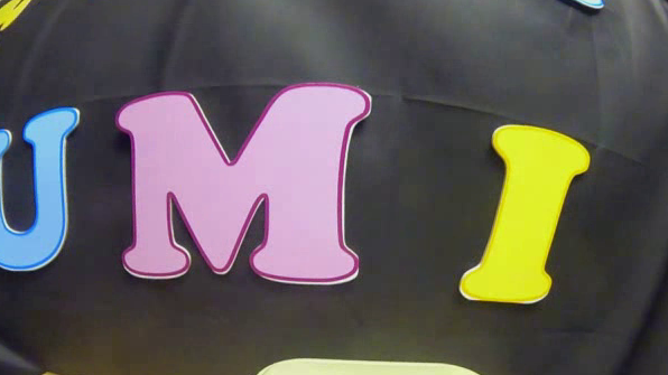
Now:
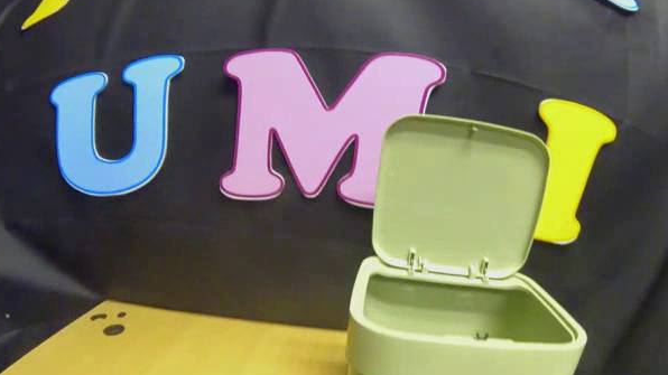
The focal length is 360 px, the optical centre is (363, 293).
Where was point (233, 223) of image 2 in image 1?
[147, 302]
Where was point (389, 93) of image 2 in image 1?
[302, 136]
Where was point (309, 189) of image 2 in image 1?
[218, 265]
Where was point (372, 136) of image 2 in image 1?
[285, 193]
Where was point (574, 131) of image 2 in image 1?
[537, 163]
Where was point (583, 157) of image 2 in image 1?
[551, 195]
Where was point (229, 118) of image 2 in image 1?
[126, 180]
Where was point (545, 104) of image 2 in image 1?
[499, 132]
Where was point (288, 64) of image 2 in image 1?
[183, 110]
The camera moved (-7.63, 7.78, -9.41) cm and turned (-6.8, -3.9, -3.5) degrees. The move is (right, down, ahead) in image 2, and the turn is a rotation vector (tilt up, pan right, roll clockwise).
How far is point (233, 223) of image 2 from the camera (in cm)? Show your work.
Match in image 1: (147, 302)
Lens distortion: too large to triangulate
Depth ≈ 61.8 cm
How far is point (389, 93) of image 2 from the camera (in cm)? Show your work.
Match in image 1: (302, 136)
Lens distortion: too large to triangulate
Depth ≈ 48.3 cm
